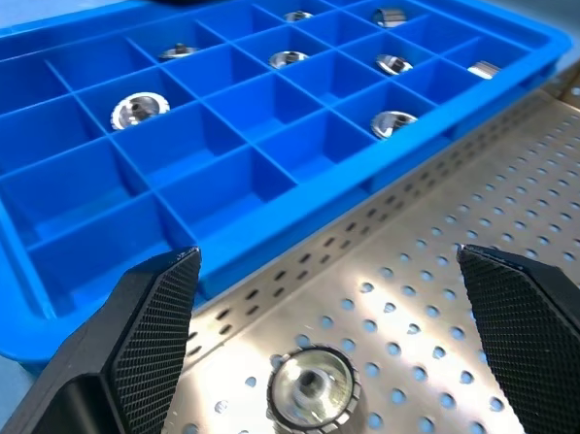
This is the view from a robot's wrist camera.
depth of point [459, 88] Point [459, 88] sits about 11.2 in away.
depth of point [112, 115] Point [112, 115] sits about 10.0 in away.
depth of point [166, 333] Point [166, 333] sits about 3.0 in away.
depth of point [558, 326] Point [558, 326] sits about 2.6 in away.
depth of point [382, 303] Point [382, 303] sits about 8.1 in away.
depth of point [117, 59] Point [117, 59] sits about 11.3 in away.
